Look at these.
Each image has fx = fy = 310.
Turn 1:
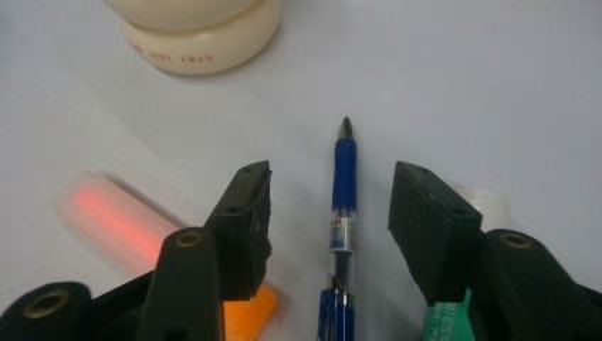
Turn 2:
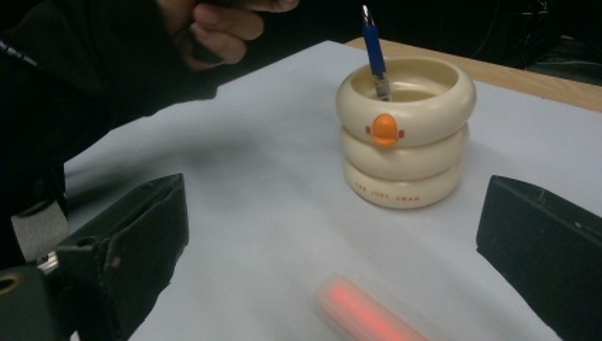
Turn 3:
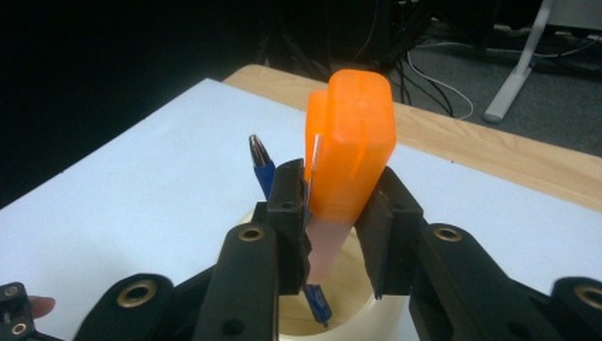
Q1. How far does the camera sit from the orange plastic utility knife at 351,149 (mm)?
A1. 71

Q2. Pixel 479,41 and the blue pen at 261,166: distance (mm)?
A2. 1649

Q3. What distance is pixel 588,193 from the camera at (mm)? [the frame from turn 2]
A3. 241

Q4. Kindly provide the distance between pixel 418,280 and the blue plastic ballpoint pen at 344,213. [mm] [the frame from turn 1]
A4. 62

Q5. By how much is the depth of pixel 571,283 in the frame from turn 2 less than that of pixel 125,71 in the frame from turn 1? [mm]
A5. 139

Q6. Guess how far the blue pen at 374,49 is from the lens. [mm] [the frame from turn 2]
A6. 241

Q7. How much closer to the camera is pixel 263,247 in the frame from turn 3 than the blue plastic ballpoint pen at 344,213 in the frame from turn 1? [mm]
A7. 78

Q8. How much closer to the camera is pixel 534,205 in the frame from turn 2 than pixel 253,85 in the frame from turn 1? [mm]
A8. 122

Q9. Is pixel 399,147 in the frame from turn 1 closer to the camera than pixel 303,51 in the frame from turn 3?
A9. yep

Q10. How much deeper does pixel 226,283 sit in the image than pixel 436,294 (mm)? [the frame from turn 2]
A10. 35

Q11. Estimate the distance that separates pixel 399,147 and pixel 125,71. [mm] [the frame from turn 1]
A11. 180

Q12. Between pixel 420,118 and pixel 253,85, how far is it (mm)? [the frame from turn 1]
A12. 103

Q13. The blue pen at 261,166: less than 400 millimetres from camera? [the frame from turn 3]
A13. yep

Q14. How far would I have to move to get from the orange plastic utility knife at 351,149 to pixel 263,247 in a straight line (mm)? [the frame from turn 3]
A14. 29

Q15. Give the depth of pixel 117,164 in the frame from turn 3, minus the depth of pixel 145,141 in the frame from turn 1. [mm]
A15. 214

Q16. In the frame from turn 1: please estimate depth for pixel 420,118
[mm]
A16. 178

